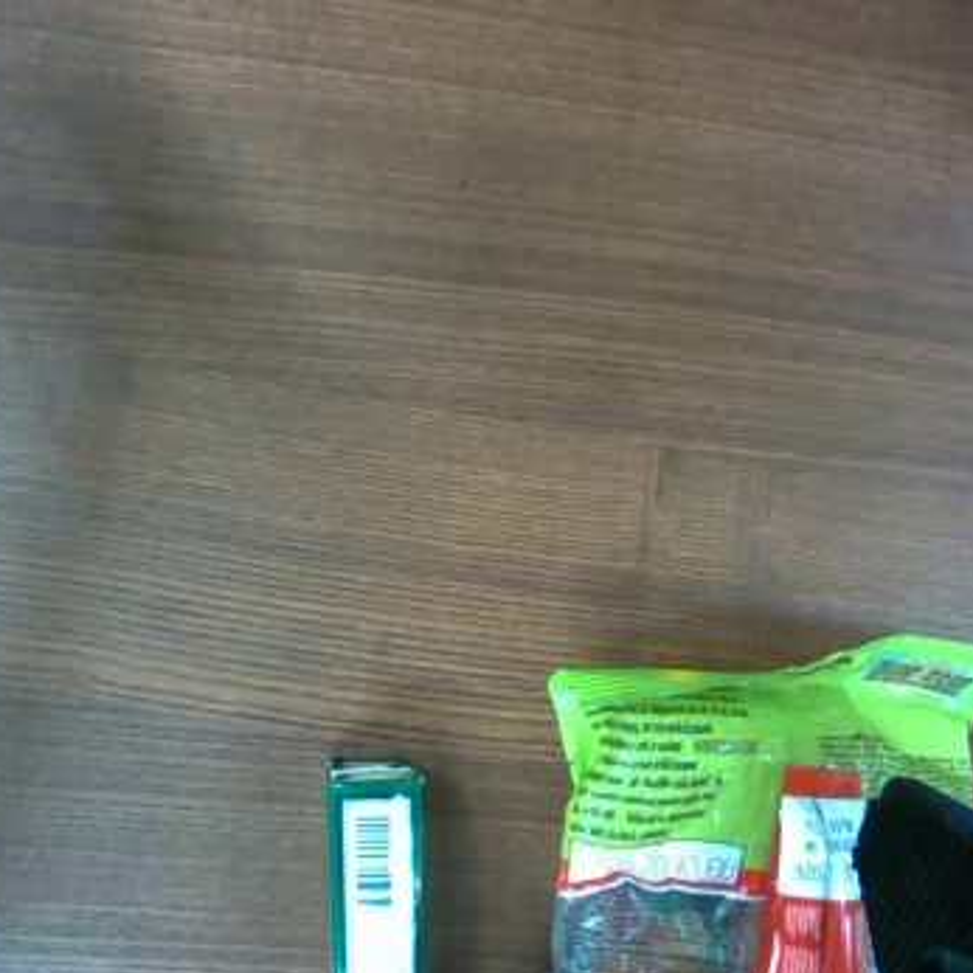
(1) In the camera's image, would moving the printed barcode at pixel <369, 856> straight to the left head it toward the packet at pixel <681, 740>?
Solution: No
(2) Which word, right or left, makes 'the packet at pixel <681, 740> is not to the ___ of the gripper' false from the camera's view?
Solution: Right
